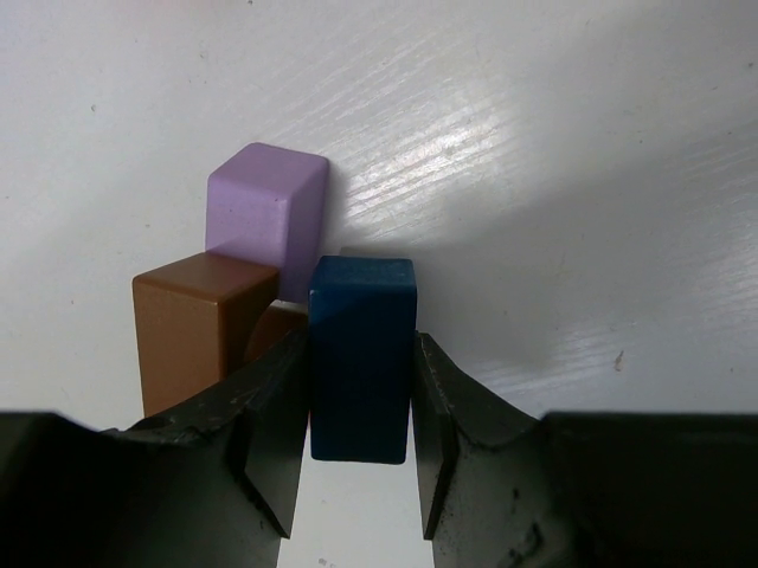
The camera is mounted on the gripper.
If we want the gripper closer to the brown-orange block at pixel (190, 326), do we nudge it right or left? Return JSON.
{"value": "left"}
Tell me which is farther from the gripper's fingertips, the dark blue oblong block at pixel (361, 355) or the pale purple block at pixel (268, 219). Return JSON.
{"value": "pale purple block"}
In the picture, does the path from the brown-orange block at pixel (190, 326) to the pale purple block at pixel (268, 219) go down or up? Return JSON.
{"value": "up"}
